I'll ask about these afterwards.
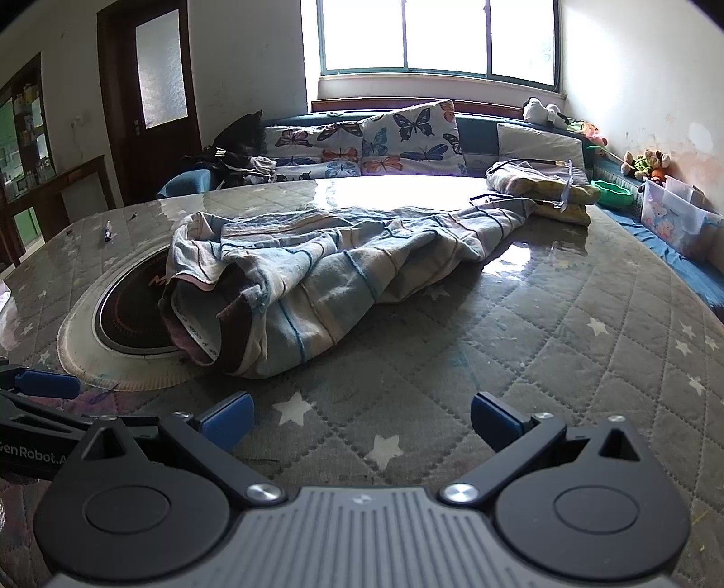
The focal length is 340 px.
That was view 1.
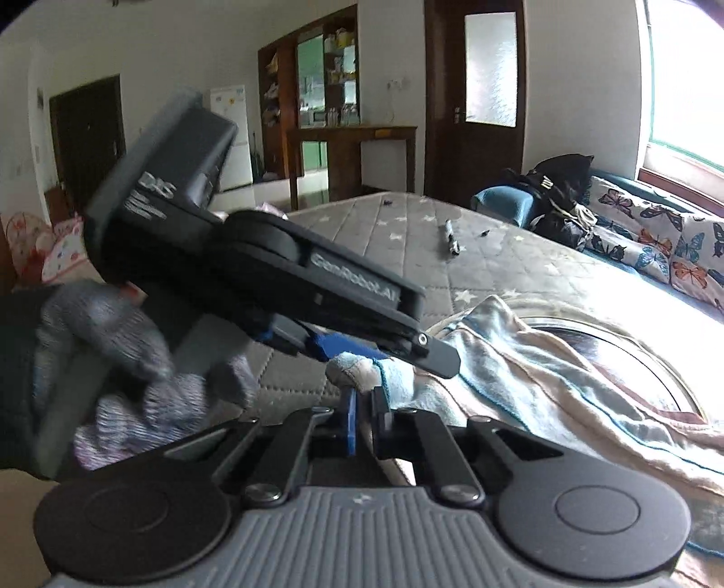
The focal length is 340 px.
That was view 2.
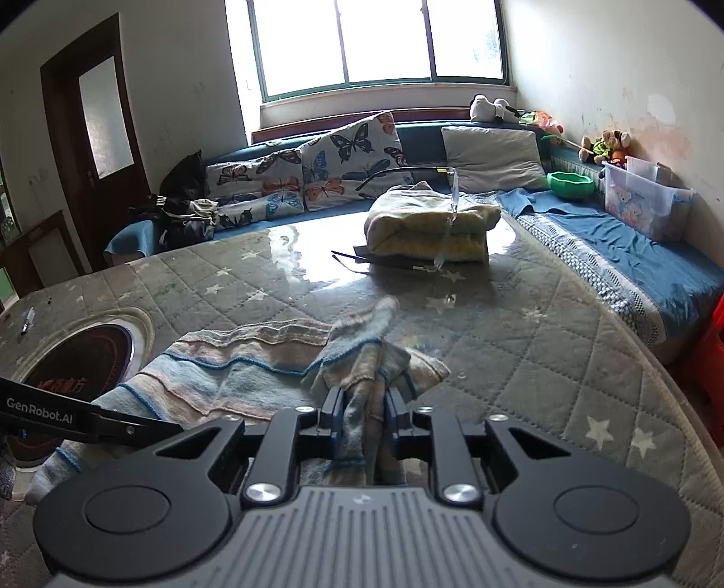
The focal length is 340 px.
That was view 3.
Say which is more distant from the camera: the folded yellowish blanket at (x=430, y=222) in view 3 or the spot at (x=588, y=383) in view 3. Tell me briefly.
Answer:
My answer is the folded yellowish blanket at (x=430, y=222) in view 3.
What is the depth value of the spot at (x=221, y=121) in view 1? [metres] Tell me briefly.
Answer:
I'd estimate 1.84 m.
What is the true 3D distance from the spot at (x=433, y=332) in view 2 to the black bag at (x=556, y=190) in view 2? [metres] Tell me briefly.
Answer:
About 1.45 m, straight-line.
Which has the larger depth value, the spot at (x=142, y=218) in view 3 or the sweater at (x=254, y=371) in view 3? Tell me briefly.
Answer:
That's the spot at (x=142, y=218) in view 3.
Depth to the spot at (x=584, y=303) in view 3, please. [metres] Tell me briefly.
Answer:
Maybe 0.27 m.
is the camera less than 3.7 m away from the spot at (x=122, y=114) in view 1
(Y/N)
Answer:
Y
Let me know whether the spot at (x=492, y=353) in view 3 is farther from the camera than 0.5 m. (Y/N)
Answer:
N
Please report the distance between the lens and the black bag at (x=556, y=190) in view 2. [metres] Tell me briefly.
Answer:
About 1.32 m.
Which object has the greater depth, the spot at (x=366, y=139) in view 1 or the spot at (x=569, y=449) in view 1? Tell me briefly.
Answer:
The spot at (x=366, y=139) in view 1 is farther.
